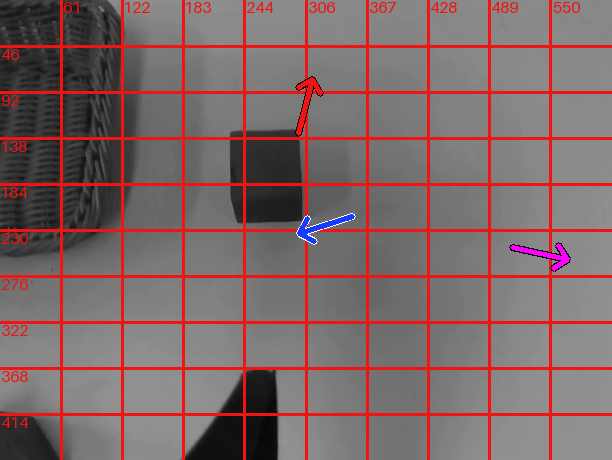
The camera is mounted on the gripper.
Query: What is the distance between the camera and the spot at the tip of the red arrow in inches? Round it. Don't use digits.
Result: Nineteen inches
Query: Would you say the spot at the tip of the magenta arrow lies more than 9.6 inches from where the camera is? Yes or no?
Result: Yes
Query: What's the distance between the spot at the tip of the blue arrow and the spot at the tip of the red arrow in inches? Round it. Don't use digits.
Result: Five inches
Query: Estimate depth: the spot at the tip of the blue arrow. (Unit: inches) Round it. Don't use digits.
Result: Eighteen inches
